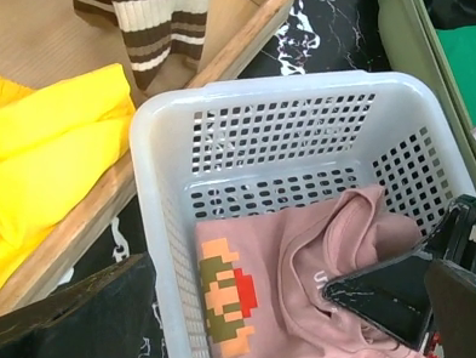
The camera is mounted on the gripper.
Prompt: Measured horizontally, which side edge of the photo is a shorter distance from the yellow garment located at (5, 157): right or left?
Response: left

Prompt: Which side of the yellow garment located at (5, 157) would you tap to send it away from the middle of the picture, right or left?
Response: right

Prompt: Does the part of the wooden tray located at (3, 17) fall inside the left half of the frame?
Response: yes

